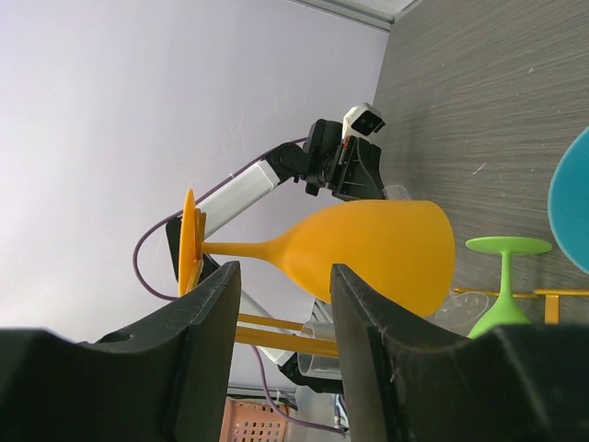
[INFO] estimated depth of point (132, 231) (inches): 34.1
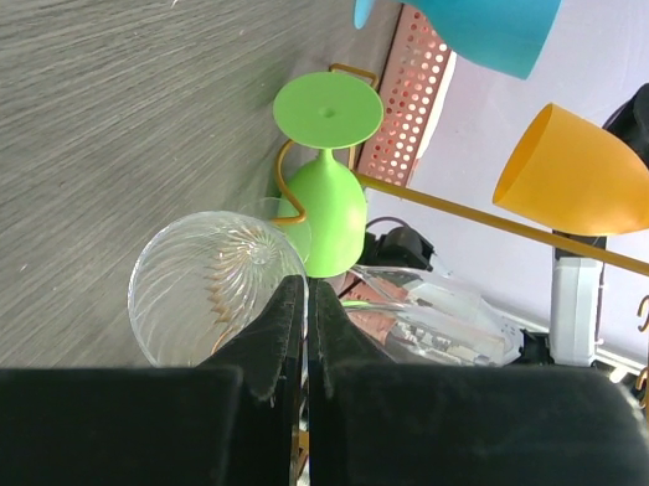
[INFO] estimated depth of point (323, 365) (inches): 3.2
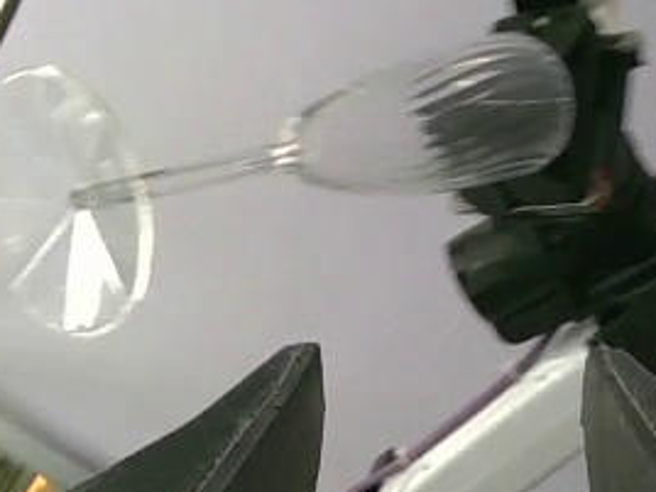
[INFO] estimated depth of point (493, 309) (inches): 20.8
